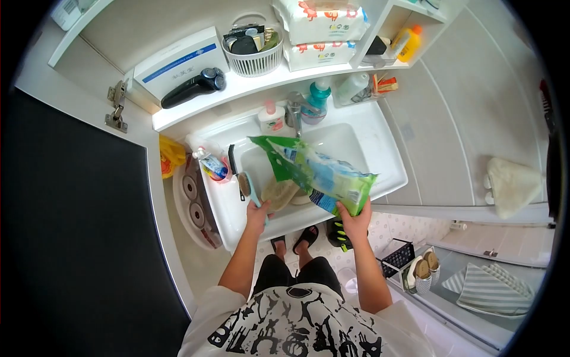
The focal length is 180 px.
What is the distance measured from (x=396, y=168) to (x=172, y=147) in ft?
3.106

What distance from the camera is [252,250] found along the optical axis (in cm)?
52.2

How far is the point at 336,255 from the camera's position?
1.413m

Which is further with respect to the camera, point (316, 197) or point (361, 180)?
point (316, 197)

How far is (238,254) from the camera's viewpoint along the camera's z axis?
489 mm

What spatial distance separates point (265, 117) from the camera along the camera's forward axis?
1.998 feet

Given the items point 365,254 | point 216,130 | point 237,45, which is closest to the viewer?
point 237,45

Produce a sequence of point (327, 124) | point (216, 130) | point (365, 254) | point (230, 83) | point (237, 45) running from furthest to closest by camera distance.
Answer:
point (327, 124)
point (216, 130)
point (365, 254)
point (230, 83)
point (237, 45)

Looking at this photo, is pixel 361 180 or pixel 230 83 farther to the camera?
pixel 230 83

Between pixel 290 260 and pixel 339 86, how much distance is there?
51.91 inches

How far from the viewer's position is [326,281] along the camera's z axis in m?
0.618

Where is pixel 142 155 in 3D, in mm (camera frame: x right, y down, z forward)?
(-292, -41, 305)

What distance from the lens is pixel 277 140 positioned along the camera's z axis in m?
0.432

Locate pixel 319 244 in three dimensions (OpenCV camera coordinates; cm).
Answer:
(32.8, 58.7, 144.1)

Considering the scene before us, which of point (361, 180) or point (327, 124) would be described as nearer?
point (361, 180)

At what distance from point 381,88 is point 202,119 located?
728 millimetres

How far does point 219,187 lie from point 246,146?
0.196 metres

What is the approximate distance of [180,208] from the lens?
0.628m

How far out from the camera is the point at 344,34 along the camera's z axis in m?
0.254

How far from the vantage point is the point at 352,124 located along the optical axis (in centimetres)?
73.7

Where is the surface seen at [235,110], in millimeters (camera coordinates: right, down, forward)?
(-161, -232, 622)

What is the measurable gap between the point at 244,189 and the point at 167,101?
1.253 ft

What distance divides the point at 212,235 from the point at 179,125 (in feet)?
1.759
